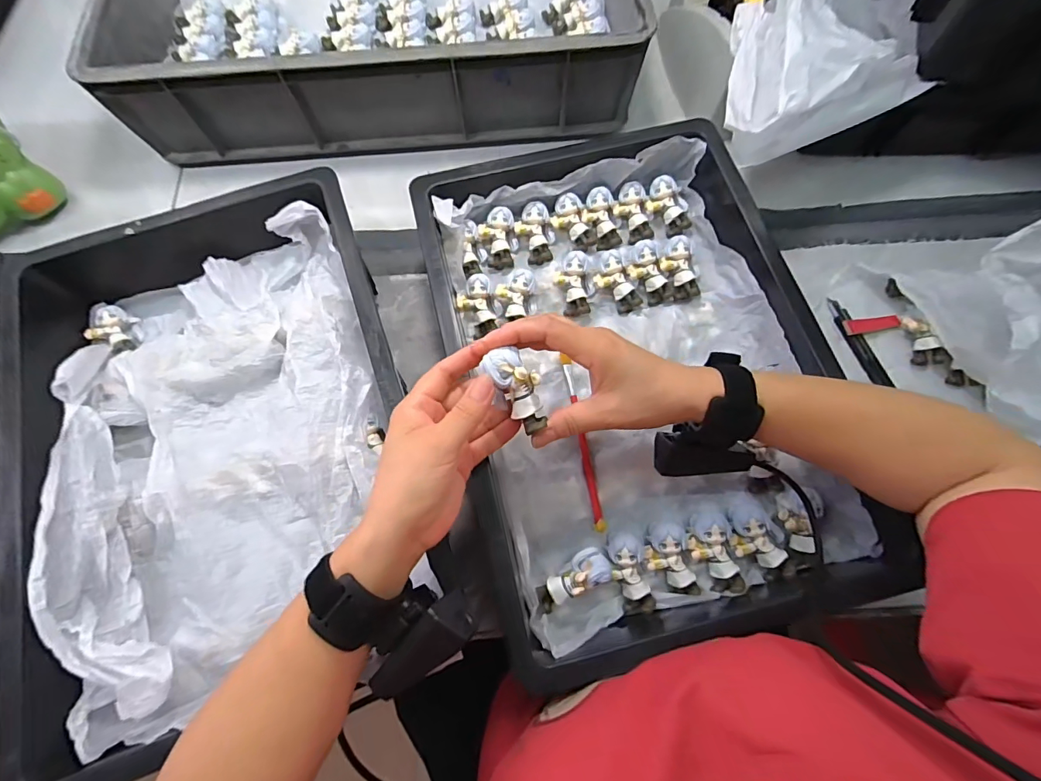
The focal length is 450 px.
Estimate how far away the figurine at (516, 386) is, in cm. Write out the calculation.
Edges: (492, 350), (545, 427)
Physical size ≈ 6.2 cm
Size in the image = √((545 - 492)² + (427 - 350)²) = 93 px
Depth = focal length × physical size / size in the image = 450 × 6.2 / 93 = 30.0 cm
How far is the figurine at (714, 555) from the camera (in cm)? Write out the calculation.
Edges: (704, 506), (730, 596)
Physical size ≈ 7.5 cm
Size in the image = √((730 - 704)² + (596 - 506)²) = 94 px
Depth = focal length × physical size / size in the image = 450 × 7.5 / 94 = 35.9 cm
